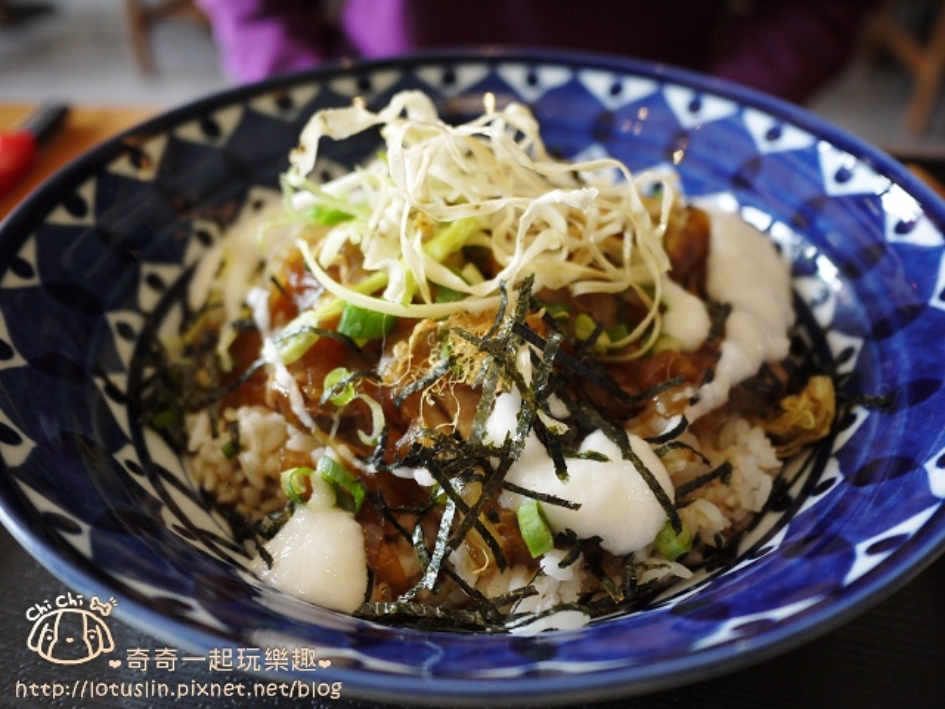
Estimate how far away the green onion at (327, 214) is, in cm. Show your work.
Endpoints: (305, 214), (354, 216)
Actual span ≈ 2.0 cm
Span in the image = √((354 - 305)² + (216 - 214)²) = 49 px
Focal length ≈ 770 px
Depth = focal length × actual span / span in the image = 770 × 2.0 / 49 = 31.4 cm
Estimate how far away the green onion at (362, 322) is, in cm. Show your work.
Endpoints: (341, 316), (390, 330)
Actual span ≈ 1.9 cm
Span in the image = √((390 - 341)² + (330 - 316)²) = 51 px
Depth = focal length × actual span / span in the image = 770 × 1.9 / 51 = 28.7 cm
